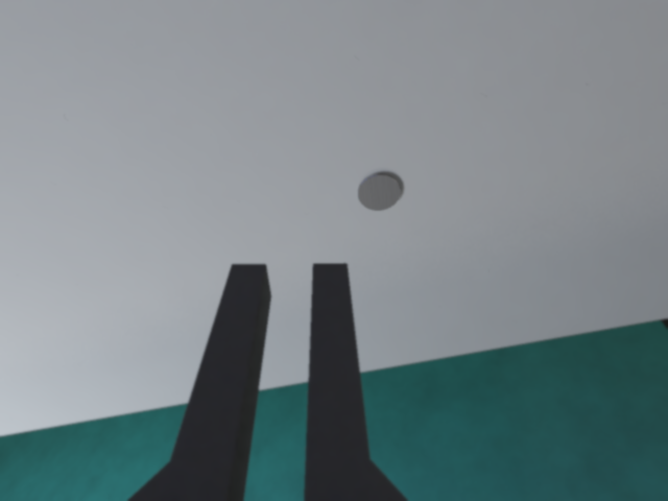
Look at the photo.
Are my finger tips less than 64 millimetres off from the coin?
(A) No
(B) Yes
(A)
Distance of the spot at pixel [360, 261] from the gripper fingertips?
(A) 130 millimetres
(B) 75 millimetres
(A)
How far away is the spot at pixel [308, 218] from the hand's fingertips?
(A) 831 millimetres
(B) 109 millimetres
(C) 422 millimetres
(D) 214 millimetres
(B)
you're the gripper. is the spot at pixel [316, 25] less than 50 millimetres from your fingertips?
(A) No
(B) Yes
(A)
